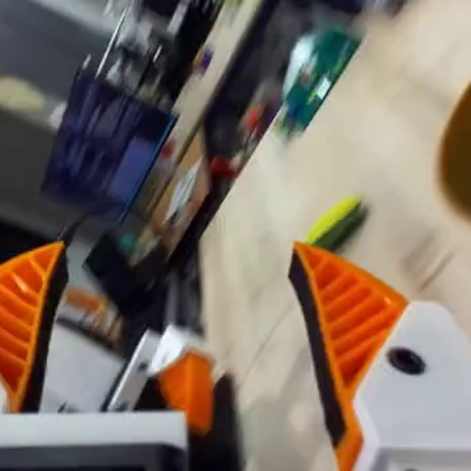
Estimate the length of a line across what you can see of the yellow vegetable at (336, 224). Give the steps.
Real span ≈ 3.8 cm
Edge pixels: (325, 214), (351, 236)
Span in the image = √((351 − 325)² + (236 − 214)²) = 34 px
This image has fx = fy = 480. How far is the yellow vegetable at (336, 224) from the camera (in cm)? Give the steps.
Depth = focal length × real span / span in the image = 480 × 3.8 / 34 = 53.6 cm
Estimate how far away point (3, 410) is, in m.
0.105
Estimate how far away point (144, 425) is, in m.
0.097
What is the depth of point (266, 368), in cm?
59.1
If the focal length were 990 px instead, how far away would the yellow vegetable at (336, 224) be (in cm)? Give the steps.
Depth = focal length × real span / span in the image = 990 × 3.8 / 34 = 110.6 cm
